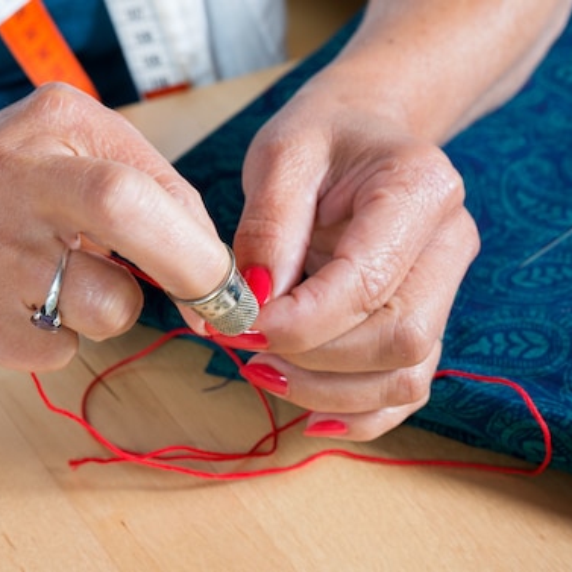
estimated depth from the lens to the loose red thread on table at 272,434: 48.9 cm
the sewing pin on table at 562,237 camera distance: 53.4 cm
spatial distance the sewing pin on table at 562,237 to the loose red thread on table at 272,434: 12.9 cm
